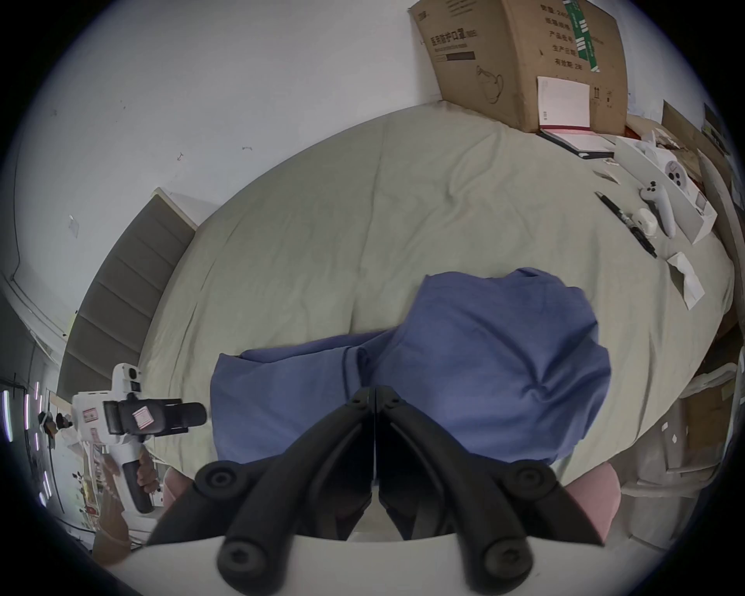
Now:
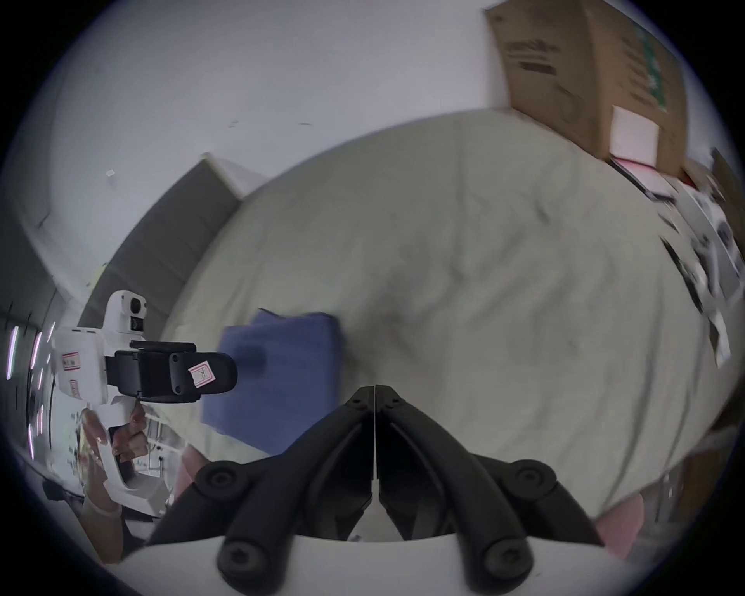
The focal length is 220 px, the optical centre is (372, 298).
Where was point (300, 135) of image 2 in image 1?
[242, 159]
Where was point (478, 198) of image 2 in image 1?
[388, 194]
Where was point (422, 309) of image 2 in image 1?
[329, 308]
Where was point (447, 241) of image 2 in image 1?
[355, 242]
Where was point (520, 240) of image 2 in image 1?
[424, 226]
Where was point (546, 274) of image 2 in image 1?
[450, 253]
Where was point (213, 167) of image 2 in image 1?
[166, 201]
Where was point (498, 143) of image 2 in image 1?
[418, 138]
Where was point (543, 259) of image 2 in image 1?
[446, 240]
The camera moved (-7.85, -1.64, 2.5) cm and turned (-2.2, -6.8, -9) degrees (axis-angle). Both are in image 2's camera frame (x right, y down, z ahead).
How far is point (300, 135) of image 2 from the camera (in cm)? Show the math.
In image 1: (242, 159)
Lens distortion: too large to triangulate
Estimated depth ~ 83.1 cm
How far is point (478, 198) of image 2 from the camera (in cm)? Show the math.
In image 1: (388, 194)
Lens distortion: too large to triangulate
Estimated depth ~ 31.7 cm
